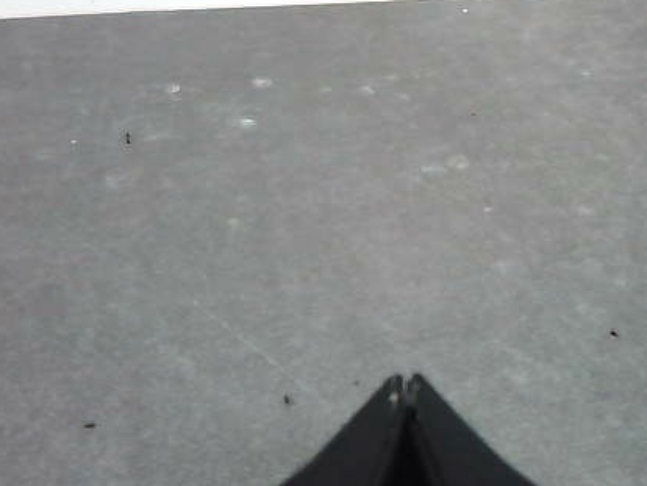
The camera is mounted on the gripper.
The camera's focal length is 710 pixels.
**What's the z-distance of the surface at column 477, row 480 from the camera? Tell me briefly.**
The surface at column 477, row 480 sits 8.8 centimeters from the camera.

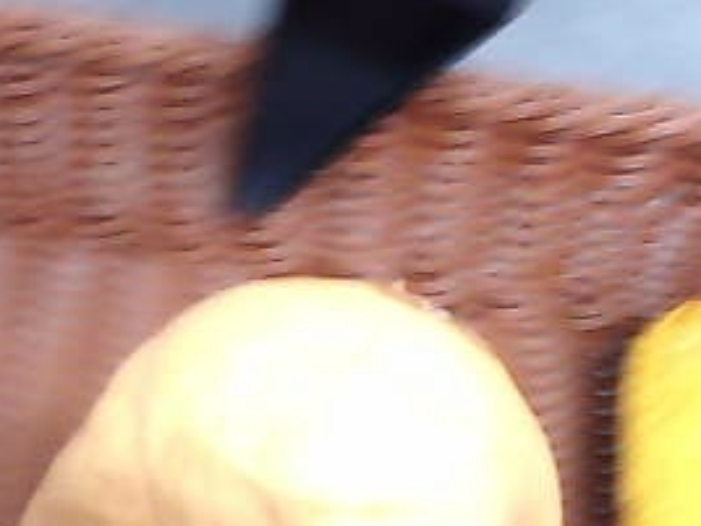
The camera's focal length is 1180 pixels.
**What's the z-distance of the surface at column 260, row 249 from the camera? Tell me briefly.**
The surface at column 260, row 249 sits 36.4 centimeters from the camera.

